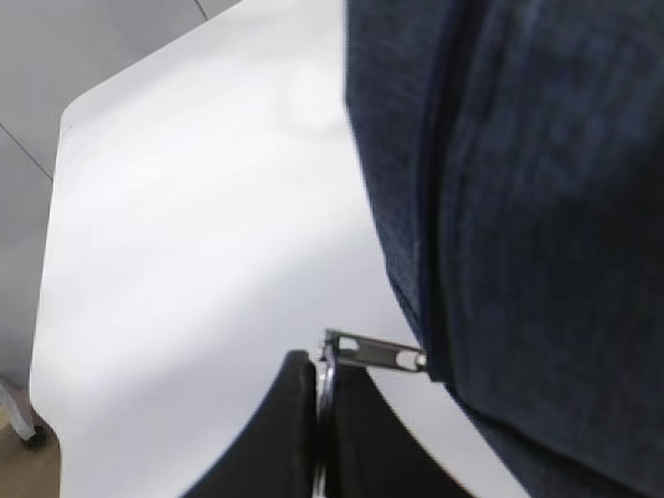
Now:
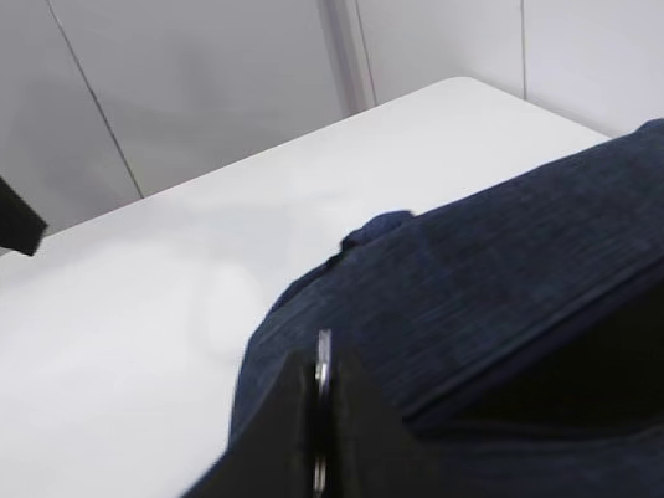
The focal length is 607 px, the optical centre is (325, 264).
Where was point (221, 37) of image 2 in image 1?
out of view
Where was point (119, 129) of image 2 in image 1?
out of view
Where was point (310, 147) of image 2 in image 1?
out of view
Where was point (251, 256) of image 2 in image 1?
[325, 49]
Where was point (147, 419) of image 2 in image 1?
[213, 219]
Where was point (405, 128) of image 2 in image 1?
out of view
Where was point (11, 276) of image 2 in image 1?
[85, 114]
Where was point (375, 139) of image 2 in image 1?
out of view
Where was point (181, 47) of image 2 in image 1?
out of view
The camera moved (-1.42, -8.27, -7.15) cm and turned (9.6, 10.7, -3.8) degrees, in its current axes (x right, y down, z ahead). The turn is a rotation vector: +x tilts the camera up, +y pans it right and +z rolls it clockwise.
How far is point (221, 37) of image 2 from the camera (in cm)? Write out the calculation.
Same point in image 1: out of view, so can't triangulate
Depth ≈ 109.1 cm
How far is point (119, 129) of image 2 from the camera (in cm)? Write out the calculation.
Same point in image 1: out of view, so can't triangulate
Depth ≈ 113.8 cm
